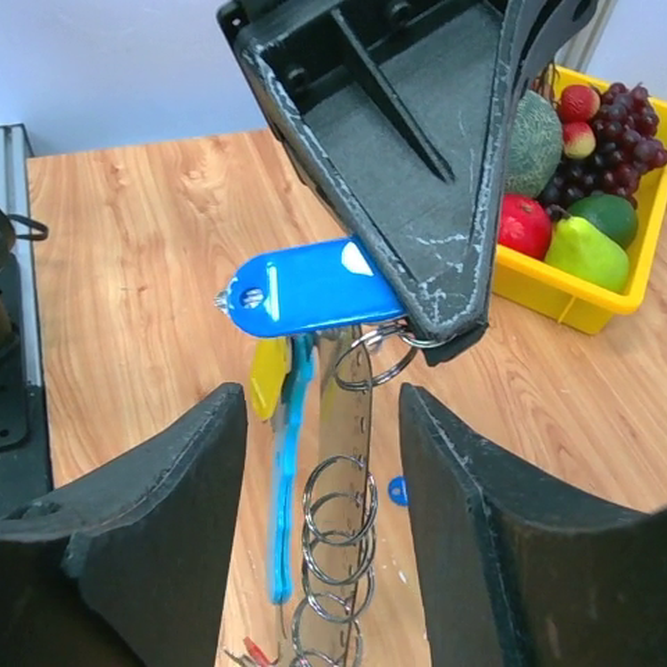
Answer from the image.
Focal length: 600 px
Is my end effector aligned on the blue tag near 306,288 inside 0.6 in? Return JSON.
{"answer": false}
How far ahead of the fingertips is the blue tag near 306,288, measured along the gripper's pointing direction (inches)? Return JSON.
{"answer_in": 0.5}
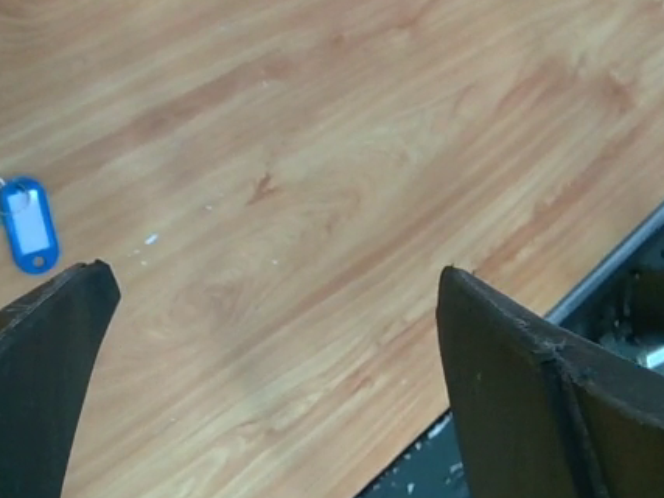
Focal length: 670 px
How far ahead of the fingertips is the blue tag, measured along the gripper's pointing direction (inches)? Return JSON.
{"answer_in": 4.9}
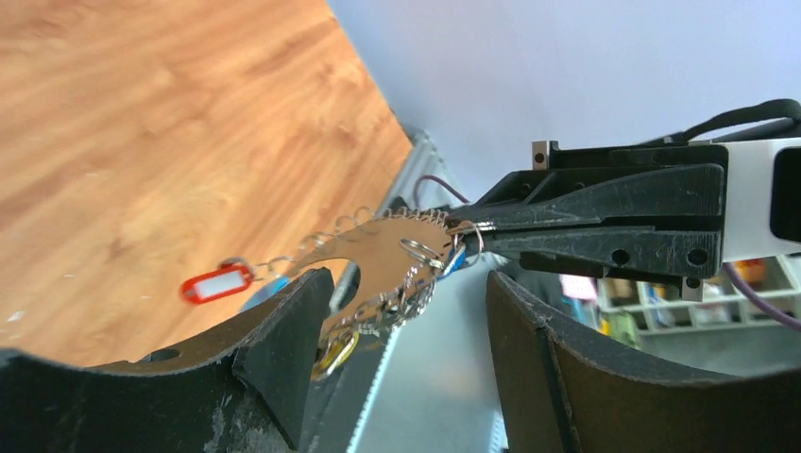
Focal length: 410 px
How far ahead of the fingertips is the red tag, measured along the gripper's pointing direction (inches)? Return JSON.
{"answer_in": 4.5}
